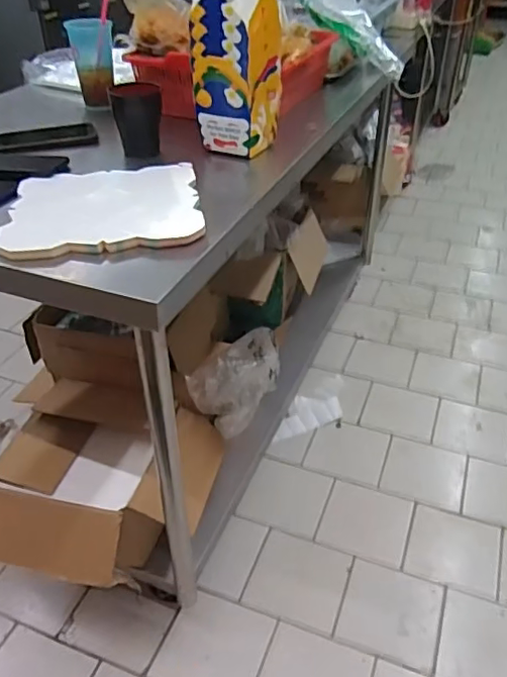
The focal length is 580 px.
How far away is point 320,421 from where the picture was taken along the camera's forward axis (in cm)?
166.5

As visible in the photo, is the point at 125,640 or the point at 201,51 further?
the point at 125,640

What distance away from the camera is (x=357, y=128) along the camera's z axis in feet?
7.15

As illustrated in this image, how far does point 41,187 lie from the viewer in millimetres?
829

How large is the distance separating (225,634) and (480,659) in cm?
51.2

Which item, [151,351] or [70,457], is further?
[70,457]

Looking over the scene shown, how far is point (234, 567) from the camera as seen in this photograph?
1285 mm

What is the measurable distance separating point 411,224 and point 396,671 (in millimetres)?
2033

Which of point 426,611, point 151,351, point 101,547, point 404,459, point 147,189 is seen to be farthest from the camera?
point 404,459

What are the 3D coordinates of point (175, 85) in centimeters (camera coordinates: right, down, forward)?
(-14.7, -47.4, 110.8)

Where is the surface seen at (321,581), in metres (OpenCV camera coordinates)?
(0.152, 0.542, 1.270)

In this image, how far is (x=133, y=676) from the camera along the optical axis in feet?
3.65

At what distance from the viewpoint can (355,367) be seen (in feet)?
6.13

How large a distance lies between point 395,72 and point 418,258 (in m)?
1.13

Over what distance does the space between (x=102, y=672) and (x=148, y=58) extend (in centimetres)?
118.0

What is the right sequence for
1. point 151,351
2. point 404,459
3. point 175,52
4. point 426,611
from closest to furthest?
point 151,351 → point 175,52 → point 426,611 → point 404,459

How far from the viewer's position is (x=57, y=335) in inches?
51.28

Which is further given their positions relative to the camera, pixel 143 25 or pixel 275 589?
pixel 275 589

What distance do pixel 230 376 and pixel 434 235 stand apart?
6.165ft

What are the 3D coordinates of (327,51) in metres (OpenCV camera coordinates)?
(0.163, -0.629, 1.296)

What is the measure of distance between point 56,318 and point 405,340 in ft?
3.89

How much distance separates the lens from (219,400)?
111.6cm

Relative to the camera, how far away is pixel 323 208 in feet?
7.88
